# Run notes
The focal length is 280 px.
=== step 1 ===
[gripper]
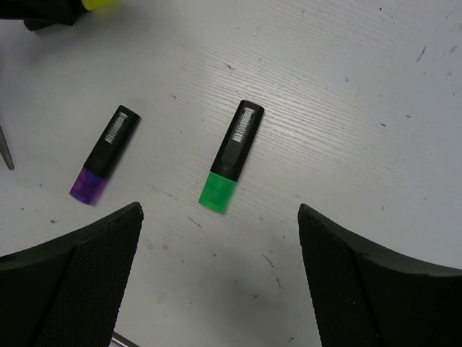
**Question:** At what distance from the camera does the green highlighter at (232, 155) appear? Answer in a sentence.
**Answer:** The green highlighter at (232, 155) sits about 0.257 m away.

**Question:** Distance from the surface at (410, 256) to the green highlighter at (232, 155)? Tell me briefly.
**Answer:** Just about 0.180 m.

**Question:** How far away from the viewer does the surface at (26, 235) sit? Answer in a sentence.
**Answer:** I'd estimate 0.310 m.

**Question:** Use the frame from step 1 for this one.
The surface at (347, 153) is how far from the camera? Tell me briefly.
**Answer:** Somewhere near 0.255 m.

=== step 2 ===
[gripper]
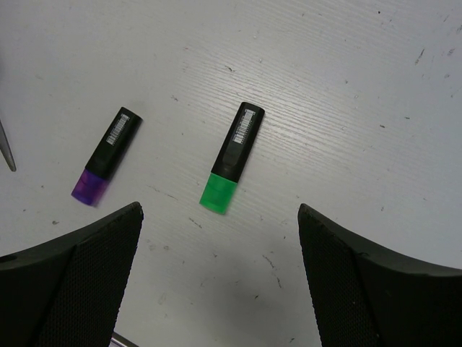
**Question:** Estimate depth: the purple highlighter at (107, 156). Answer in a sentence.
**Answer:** Its depth is about 0.280 m.

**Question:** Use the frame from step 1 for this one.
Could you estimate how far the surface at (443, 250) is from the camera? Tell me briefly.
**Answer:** Looks like 0.242 m.

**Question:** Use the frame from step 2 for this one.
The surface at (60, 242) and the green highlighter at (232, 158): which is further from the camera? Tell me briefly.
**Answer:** The green highlighter at (232, 158), I'd say.

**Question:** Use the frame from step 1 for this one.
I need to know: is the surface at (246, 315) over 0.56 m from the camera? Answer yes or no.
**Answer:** no

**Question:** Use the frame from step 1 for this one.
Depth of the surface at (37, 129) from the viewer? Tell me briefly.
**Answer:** Somewhere near 0.307 m.

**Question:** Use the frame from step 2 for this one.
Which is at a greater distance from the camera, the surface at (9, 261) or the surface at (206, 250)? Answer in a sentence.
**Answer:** It's the surface at (206, 250).

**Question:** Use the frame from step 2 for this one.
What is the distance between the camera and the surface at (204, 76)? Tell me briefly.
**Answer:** About 0.279 m from the camera.

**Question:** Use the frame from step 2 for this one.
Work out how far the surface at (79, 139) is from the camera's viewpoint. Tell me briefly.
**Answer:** Approximately 0.302 m.

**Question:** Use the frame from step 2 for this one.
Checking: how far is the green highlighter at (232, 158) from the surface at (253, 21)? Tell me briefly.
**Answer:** 0.135 m or so.

